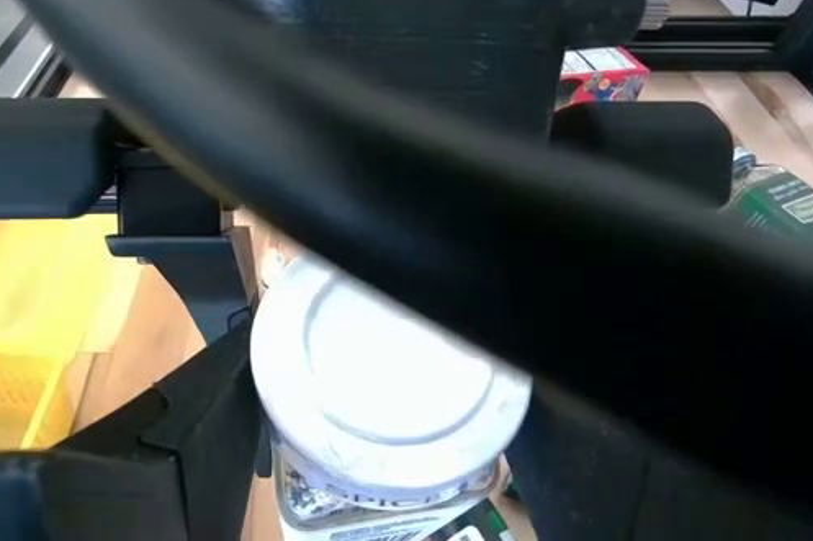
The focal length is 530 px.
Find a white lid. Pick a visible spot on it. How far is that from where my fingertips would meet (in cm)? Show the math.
Where the fingertips would meet: at (377, 344), depth ~ 11.0 cm
White lid: at (395, 407), depth ~ 7.6 cm
Ahead = object depth - fingertip depth = 7.6 - 11.0 = -3.4 cm
Right of the fingertips ~ -0.1 cm
Down from the fingertips ~ 0.3 cm
Total distance = sqrt(ahead**2 + right**2 + down**2) = sqrt((-3.4)**2 + (-0.1)**2 + 0.3**2) = 3.4 cm
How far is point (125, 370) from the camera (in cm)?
32.3
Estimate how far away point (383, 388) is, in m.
0.077
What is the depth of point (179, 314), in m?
0.348
